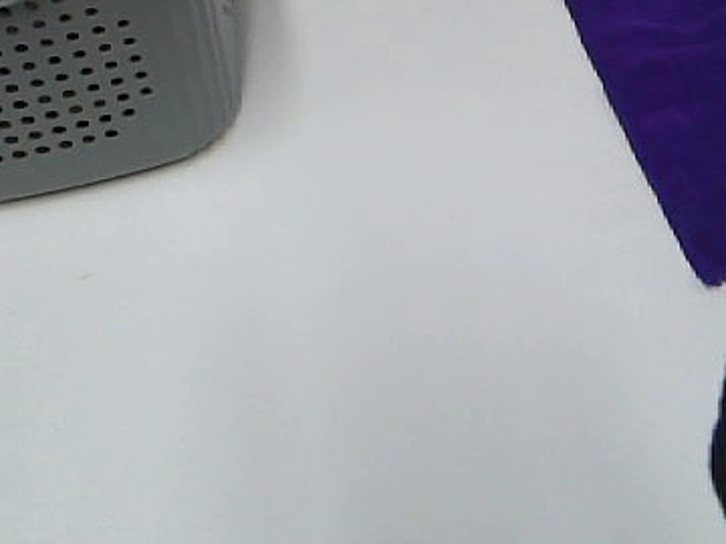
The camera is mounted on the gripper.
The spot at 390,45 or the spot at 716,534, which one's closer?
spot at 716,534
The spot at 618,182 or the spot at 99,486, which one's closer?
spot at 99,486
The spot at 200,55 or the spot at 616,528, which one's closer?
spot at 616,528
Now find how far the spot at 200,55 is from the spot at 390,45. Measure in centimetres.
12.4
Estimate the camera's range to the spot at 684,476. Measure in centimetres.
37.8
